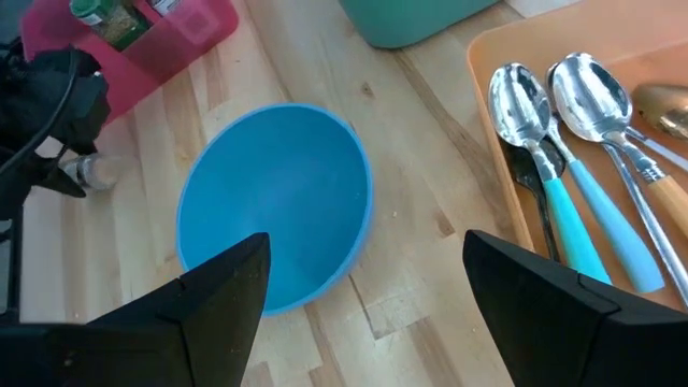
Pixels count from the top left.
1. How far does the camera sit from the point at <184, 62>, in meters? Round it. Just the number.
0.42
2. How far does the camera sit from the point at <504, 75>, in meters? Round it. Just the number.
0.23
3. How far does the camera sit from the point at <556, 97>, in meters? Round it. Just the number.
0.23
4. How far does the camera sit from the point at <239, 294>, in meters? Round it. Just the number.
0.08
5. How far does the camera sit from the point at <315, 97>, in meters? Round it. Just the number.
0.34
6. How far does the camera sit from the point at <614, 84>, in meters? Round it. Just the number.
0.23
